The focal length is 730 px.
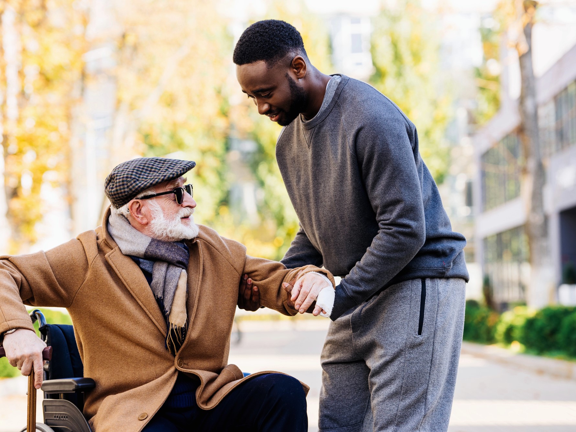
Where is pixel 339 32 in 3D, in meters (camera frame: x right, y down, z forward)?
(2.83, -10.14, 40.43)

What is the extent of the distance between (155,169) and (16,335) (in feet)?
2.97

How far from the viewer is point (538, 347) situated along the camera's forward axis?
11853mm

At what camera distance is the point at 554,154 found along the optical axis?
24682 millimetres

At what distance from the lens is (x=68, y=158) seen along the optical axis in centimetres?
1458

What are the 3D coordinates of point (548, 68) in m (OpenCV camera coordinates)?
(8.97, -5.09, 25.31)

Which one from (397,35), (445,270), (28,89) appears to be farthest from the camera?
(397,35)

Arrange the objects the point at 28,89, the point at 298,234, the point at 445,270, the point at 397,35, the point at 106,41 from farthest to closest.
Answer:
the point at 397,35 > the point at 106,41 > the point at 28,89 > the point at 298,234 > the point at 445,270

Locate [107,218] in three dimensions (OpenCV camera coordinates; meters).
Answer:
(-0.79, 0.01, 3.22)

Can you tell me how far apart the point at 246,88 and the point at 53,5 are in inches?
496

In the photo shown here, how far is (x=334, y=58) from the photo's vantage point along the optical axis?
130 ft

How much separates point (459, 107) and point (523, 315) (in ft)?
107

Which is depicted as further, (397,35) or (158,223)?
(397,35)

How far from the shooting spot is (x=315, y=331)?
21.9 m

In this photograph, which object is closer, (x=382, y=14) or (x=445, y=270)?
(x=445, y=270)

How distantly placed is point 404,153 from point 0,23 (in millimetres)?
12970

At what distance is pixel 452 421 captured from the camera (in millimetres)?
6876

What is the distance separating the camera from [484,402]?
26.3ft

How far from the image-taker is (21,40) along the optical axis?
517 inches

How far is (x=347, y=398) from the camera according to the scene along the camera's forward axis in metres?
3.03

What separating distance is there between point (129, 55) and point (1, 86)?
5175 millimetres

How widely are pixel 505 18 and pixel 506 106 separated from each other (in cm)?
1869
